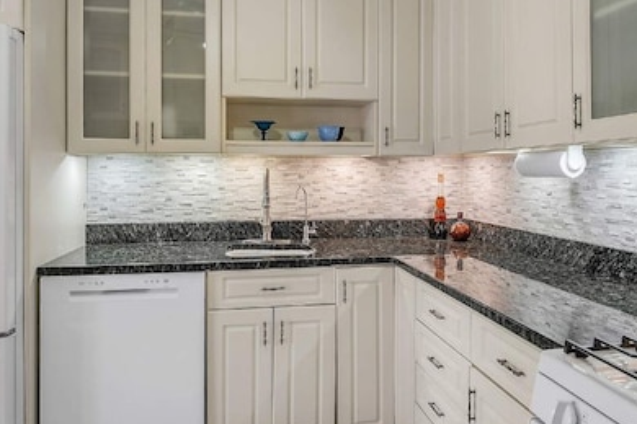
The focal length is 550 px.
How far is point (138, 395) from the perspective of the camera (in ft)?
7.55

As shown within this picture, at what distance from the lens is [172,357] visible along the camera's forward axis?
232cm

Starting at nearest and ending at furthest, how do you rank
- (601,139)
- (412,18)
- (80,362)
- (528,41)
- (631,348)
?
(631,348), (601,139), (528,41), (80,362), (412,18)

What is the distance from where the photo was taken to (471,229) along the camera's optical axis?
292 centimetres

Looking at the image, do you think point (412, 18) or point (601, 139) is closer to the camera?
point (601, 139)

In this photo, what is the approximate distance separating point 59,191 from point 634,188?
7.52 feet

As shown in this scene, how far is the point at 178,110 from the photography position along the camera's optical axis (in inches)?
104

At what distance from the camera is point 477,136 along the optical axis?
2313 mm

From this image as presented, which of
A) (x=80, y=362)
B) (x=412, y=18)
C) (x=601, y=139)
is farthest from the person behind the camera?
(x=412, y=18)

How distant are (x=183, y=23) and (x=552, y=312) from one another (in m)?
2.10

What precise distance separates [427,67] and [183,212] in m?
1.49

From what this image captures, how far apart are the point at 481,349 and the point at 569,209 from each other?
0.87 m

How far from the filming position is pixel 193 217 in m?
2.91

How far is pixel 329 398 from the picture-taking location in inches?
97.2

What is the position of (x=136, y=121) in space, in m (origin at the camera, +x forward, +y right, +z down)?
(2.59, -0.85, -0.43)

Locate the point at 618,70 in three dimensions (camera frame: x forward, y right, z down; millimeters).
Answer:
(1471, 824, -389)

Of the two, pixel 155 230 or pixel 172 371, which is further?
pixel 155 230

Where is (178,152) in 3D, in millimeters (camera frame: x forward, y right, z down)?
(2637, -667, -288)

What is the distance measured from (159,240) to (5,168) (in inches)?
38.0

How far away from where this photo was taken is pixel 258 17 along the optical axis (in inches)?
105

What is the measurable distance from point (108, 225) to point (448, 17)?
6.50ft

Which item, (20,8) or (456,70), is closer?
(20,8)

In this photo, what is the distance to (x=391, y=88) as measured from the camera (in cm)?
282
